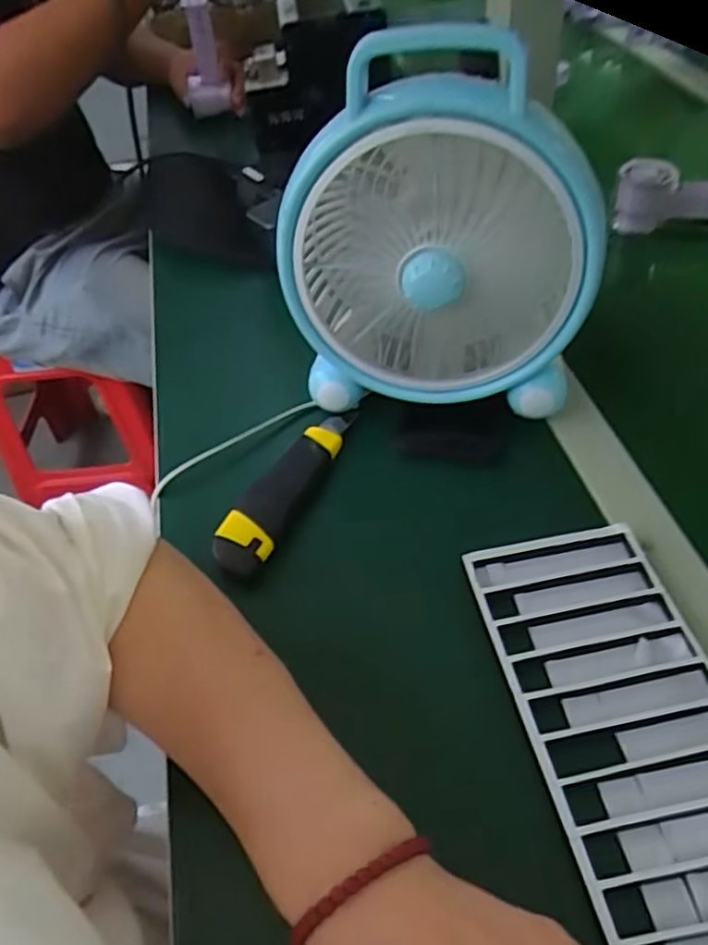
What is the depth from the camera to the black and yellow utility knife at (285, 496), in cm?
50.7
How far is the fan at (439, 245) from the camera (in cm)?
47.9
